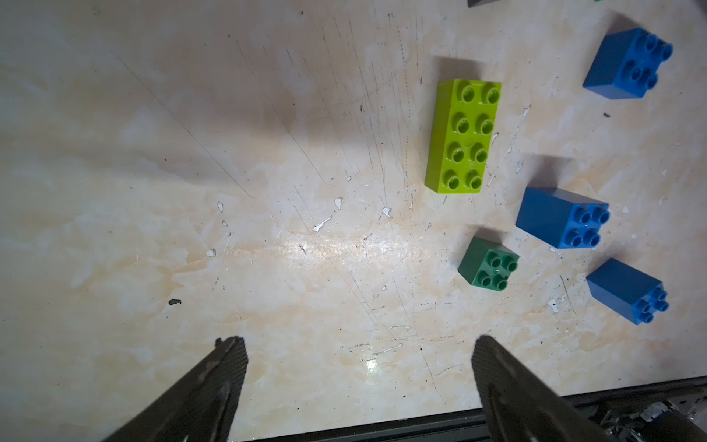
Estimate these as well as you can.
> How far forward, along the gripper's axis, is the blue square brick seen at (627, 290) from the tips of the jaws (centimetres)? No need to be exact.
10 cm
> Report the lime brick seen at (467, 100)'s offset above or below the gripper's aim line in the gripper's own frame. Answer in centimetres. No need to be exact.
up by 8 cm
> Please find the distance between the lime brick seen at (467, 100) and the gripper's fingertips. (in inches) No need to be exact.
5 in
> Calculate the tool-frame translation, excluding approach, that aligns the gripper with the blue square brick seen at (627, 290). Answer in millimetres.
right by 243 mm, down by 71 mm
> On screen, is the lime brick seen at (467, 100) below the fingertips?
no
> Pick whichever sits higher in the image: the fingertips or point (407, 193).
point (407, 193)
